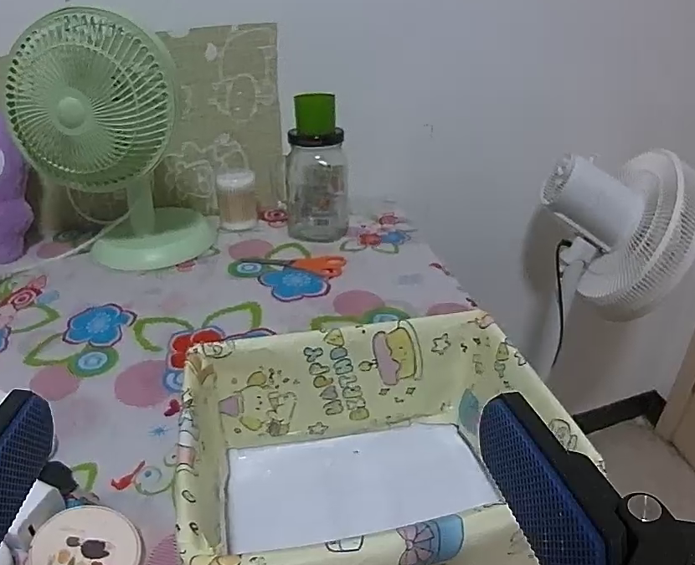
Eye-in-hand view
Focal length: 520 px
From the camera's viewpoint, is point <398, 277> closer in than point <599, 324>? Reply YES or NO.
YES.
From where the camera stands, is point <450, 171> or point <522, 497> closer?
Point <522, 497>.
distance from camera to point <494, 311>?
97.4 cm.
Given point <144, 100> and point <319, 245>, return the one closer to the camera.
Point <144, 100>.
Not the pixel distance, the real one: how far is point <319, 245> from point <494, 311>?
46.2 cm.
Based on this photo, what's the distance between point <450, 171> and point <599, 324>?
55.4 cm.
